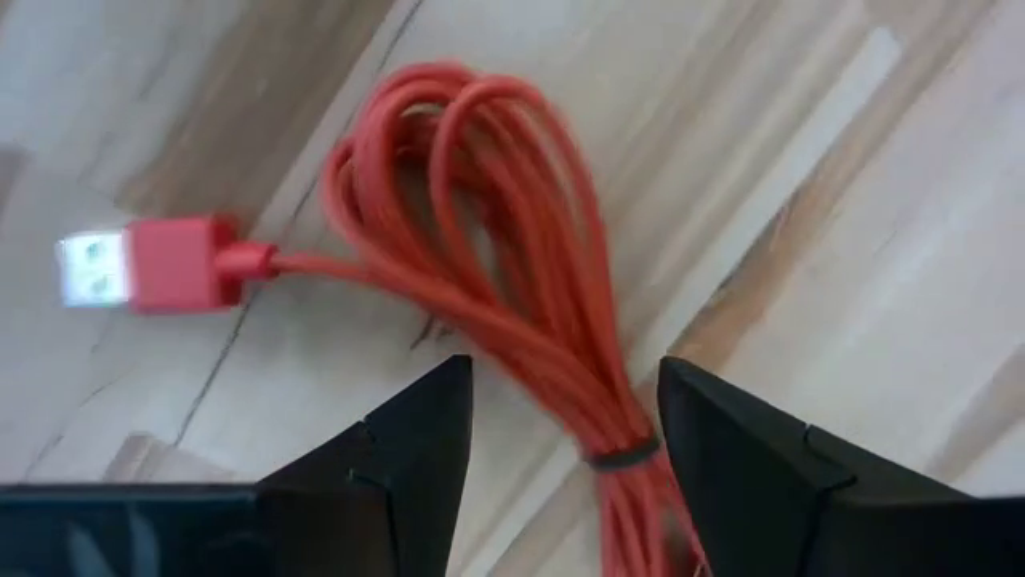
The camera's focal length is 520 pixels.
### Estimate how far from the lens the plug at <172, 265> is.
Approximately 0.083 metres.

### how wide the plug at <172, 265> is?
Approximately 0.015 metres.

